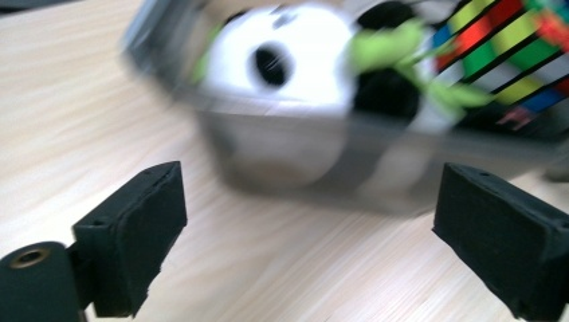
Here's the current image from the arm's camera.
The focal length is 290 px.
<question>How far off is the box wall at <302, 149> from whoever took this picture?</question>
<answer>16.4cm</answer>
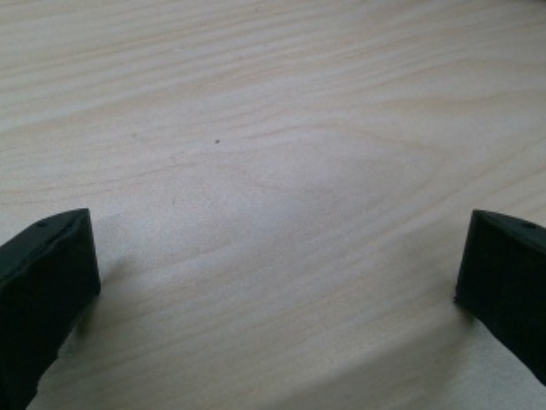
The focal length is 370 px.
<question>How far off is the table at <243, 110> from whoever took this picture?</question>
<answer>12.2cm</answer>
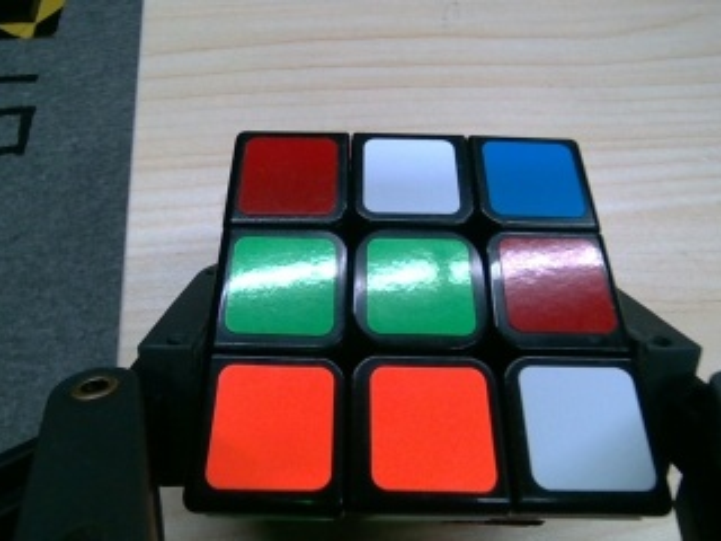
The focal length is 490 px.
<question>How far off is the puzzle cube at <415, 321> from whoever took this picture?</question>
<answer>7.0cm</answer>
